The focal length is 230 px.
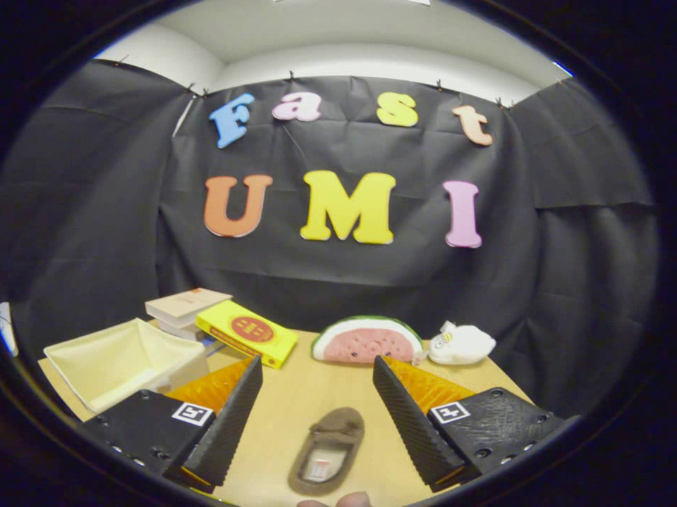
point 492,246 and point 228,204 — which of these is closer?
point 492,246

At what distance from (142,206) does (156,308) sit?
0.668 meters

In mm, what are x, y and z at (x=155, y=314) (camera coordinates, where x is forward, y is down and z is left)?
(476, 204, 529)

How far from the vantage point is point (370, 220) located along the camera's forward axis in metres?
0.854

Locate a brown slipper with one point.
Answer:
[328,449]

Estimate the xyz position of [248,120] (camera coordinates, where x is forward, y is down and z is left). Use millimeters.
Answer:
(873, -769, 433)

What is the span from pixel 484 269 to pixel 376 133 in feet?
2.607

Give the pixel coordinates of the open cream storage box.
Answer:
(113, 359)

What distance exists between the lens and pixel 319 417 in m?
0.319

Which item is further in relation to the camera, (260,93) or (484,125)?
(260,93)

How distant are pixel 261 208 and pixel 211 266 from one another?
14.45 inches

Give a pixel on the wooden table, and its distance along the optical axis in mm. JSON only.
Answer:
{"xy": [297, 394], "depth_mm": 391}

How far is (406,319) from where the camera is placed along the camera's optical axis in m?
0.853

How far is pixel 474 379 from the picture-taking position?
429mm

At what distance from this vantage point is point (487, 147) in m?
0.771

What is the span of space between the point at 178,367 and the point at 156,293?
35.21 inches

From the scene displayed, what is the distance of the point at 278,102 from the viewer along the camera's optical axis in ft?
2.814

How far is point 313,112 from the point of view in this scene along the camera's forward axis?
32.99 inches

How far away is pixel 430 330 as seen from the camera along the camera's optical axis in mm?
848
